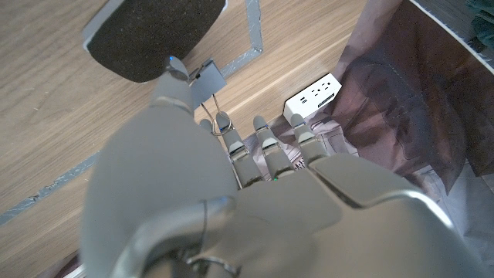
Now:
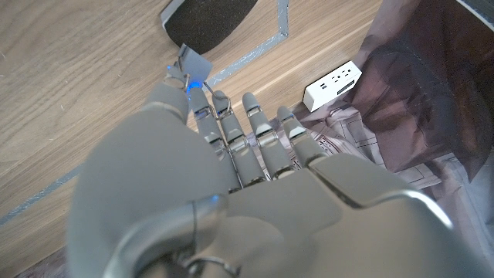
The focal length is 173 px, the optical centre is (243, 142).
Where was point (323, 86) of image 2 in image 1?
[303, 99]
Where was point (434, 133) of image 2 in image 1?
[412, 145]
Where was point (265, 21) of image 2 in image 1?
[234, 36]
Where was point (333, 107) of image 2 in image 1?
[314, 121]
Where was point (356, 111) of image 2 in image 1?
[337, 125]
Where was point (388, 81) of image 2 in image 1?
[367, 93]
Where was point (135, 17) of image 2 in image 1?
[42, 34]
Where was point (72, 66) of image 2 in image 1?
out of view
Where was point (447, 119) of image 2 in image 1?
[423, 131]
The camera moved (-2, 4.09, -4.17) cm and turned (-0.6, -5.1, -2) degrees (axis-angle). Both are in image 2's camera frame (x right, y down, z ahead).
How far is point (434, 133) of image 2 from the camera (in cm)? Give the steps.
Match in image 1: (412, 145)
Lens distortion: small
Without the rotation = (412, 145) rotated by (0.6, 5.1, 2) degrees = (445, 150)
Disparity in y = 150 - 133 = 17 px
Pixels from centre = 150 - 142 = 8 px
Depth = (focal length * move down - pixels from centre * move ahead) / disparity = (173 * 4.09 - 8 * (-4.17)) / 17 = (707.57 - (-33.36)) / 17 = 740.93 / 17 = 43.6 cm
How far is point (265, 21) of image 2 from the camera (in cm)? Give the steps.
Match in image 1: (234, 36)
Lens distortion: small, but non-square pixels can throw off triangulation
Depth by eye: about 25.2 cm
